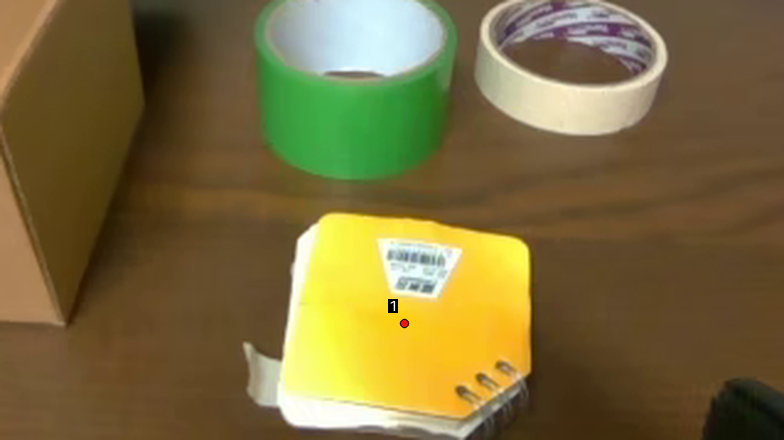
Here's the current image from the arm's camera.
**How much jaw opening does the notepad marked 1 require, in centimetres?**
~8.2 cm

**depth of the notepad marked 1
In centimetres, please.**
~27.1 cm

